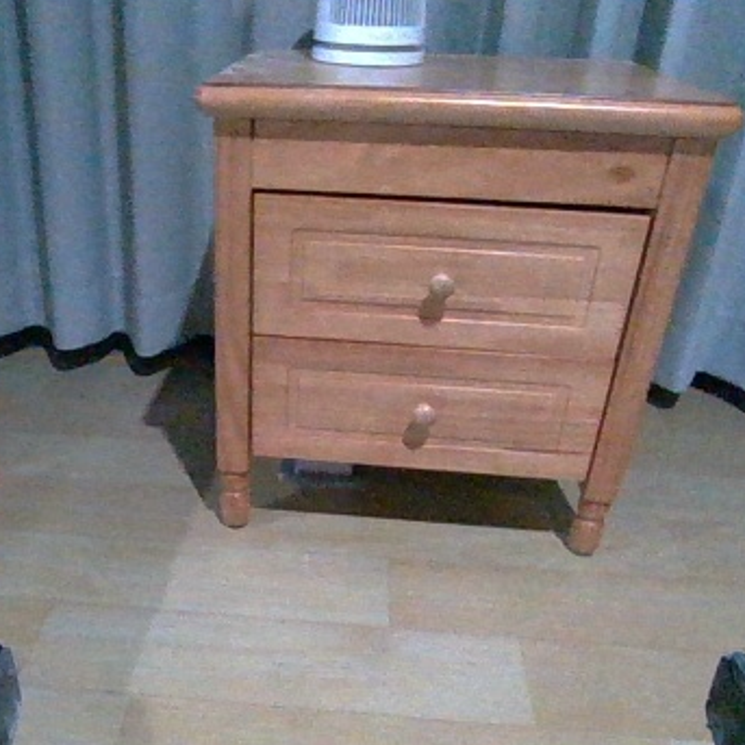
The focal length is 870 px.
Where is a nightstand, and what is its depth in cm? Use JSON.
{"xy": [452, 233], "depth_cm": 82.3}
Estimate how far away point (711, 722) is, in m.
0.10
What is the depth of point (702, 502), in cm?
110.3
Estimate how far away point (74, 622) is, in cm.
87.6
